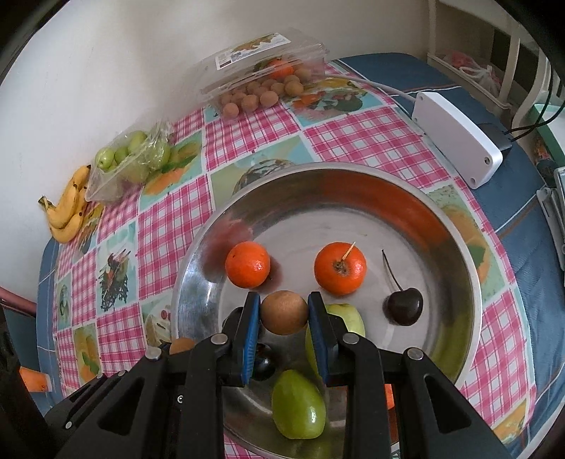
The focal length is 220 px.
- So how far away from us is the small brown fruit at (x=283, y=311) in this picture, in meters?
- 0.109m
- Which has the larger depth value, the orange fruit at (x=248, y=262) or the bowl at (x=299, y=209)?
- The bowl
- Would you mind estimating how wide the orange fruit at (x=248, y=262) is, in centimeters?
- 3.4cm
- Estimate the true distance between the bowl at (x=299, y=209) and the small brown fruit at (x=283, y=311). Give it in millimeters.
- 102mm
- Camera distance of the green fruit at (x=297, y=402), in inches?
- 4.3in
